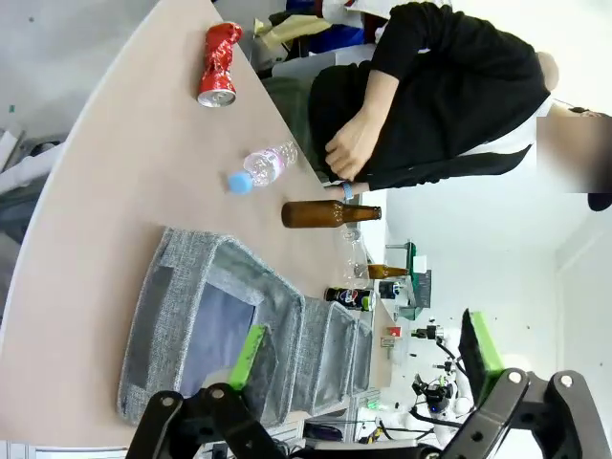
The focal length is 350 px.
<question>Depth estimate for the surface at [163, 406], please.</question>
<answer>90 millimeters</answer>
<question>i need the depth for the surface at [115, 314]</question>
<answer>311 millimeters</answer>
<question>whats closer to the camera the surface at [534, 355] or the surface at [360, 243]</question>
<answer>The surface at [360, 243]</answer>
